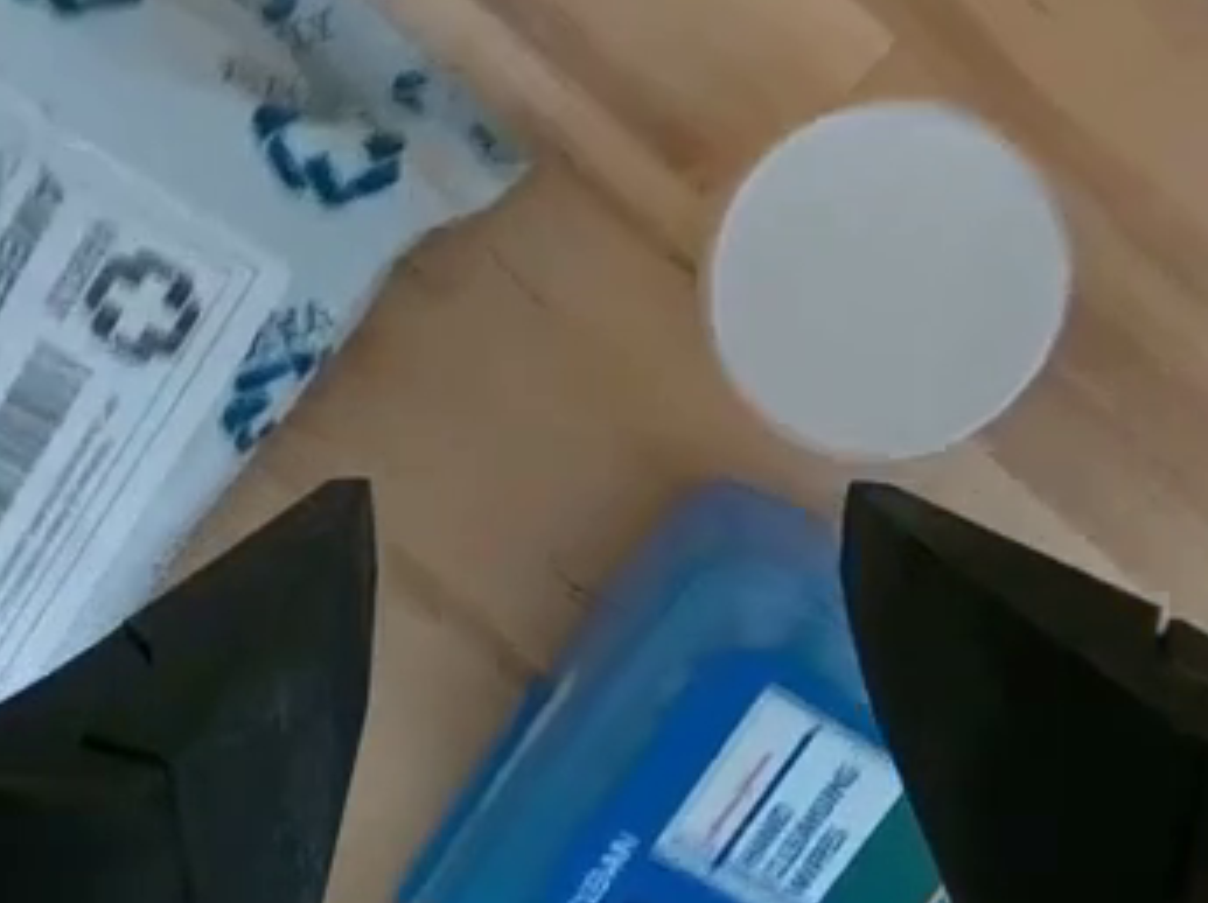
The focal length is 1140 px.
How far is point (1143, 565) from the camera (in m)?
0.21
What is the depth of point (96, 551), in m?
0.19
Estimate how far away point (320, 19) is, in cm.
20.8
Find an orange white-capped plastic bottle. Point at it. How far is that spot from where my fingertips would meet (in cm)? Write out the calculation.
Where the fingertips would meet: pixel (631, 521), depth ≈ 10.9 cm
Orange white-capped plastic bottle: pixel (887, 281), depth ≈ 14.3 cm
Forward = object depth − fingertip depth = 14.3 − 10.9 = 3.4 cm
Right of the fingertips ≈ 3.5 cm
Down from the fingertips ≈ -2.4 cm
Total distance = √(forward² + right² + down²) = √(3.4² + 3.5² + (-2.4)²) = 5.4 cm
